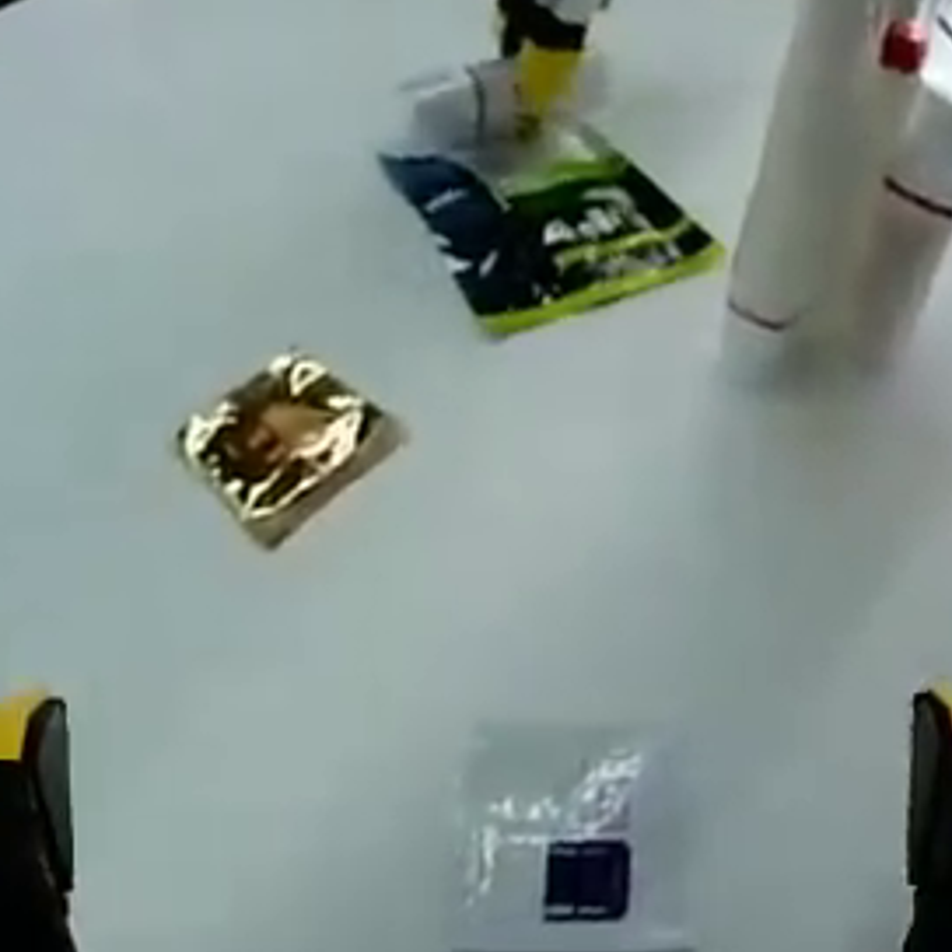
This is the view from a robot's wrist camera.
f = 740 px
| the gold foil packet width | 6.2 centimeters |
| the gold foil packet distance from viewpoint | 26.0 centimeters |
